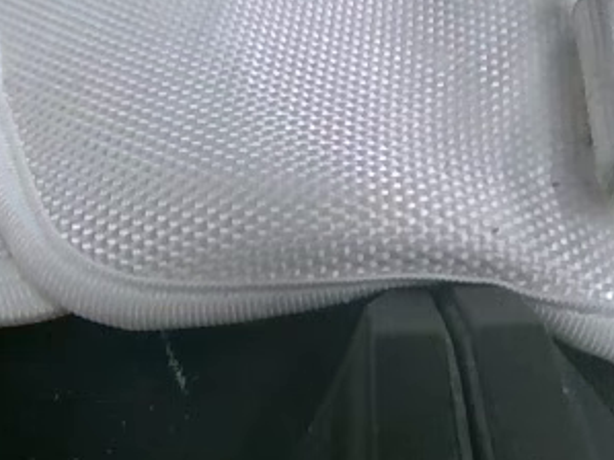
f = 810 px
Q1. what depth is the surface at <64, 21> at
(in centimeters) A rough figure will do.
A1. About 12 centimeters.

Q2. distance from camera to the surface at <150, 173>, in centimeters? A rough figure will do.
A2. I'd say 10 centimeters.

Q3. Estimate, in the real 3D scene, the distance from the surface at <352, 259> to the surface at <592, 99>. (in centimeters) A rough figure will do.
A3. Around 4 centimeters, point to point.

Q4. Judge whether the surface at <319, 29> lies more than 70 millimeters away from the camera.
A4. Yes.

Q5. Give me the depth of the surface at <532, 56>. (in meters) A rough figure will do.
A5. Somewhere near 0.11 meters.

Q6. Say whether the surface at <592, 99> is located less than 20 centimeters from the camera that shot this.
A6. Yes.

